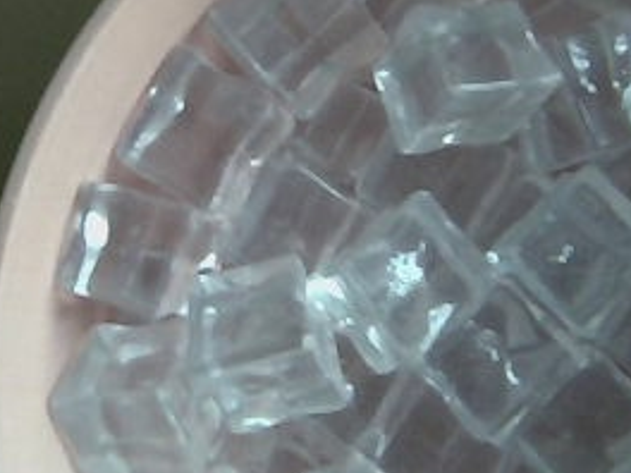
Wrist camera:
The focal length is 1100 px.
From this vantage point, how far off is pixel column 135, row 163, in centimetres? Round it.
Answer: 20 centimetres
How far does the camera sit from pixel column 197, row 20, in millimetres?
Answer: 193 millimetres
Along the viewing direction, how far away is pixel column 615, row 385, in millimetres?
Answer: 213 millimetres
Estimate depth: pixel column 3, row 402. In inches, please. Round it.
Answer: 7 inches
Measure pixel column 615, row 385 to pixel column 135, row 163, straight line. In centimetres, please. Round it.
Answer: 10 centimetres
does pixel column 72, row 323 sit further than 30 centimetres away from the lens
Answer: No
